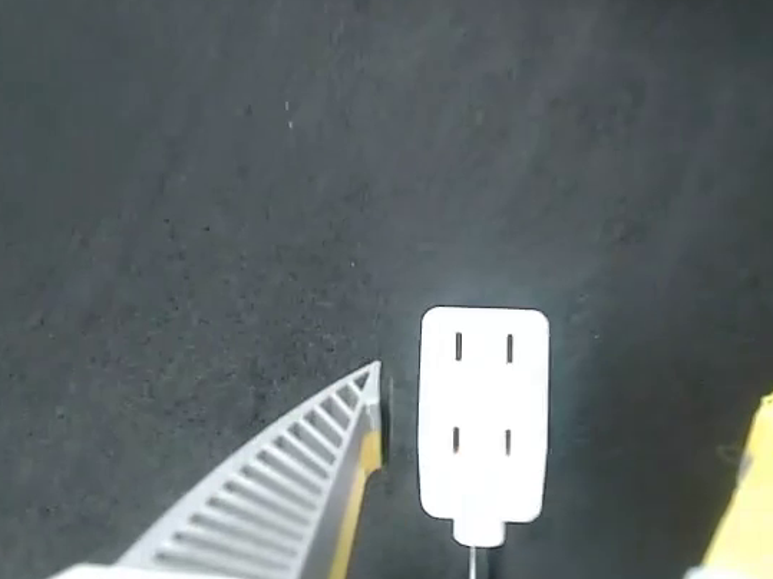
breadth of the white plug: 2.7 centimeters
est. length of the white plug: 5.2 centimeters
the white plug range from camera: 13.9 centimeters
